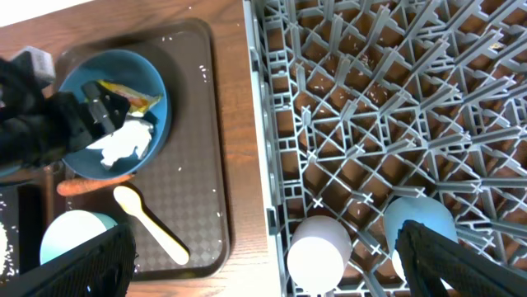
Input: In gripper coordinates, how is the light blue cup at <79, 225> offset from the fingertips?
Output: 28.3 centimetres left, 20.9 centimetres down, 24.9 centimetres forward
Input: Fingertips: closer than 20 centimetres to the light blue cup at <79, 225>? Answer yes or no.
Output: no
